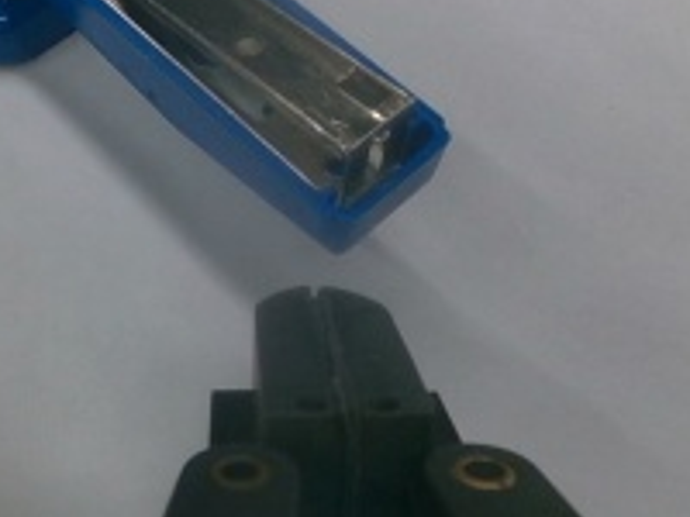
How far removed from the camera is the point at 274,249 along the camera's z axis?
0.142 metres

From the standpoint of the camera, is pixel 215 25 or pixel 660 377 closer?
pixel 215 25

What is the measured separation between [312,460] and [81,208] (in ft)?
0.279

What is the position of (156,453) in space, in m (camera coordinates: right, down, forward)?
(-0.032, 0.033, 0.123)

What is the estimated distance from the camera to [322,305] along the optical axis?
99mm

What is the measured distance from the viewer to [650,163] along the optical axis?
16.2 centimetres

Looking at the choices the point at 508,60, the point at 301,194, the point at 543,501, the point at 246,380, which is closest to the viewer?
the point at 543,501

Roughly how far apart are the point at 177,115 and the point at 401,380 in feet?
0.216

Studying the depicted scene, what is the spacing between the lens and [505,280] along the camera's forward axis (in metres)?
0.146

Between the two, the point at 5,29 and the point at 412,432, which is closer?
the point at 412,432

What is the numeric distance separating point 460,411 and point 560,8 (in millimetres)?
97

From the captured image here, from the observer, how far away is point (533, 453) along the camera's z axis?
0.434ft

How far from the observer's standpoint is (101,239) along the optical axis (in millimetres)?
138

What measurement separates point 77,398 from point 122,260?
0.089 feet

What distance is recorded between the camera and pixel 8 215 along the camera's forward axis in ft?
0.451

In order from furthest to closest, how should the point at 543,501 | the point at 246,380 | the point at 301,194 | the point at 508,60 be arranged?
the point at 508,60, the point at 246,380, the point at 301,194, the point at 543,501

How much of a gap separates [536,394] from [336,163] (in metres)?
0.059

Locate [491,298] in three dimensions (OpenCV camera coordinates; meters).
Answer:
(0.027, 0.008, 0.144)

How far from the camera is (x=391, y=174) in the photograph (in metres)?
0.111

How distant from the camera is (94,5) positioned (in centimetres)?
12.2

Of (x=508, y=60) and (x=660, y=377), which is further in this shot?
(x=508, y=60)

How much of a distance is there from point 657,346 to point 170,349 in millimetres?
89

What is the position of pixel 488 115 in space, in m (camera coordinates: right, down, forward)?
(0.029, -0.029, 0.162)
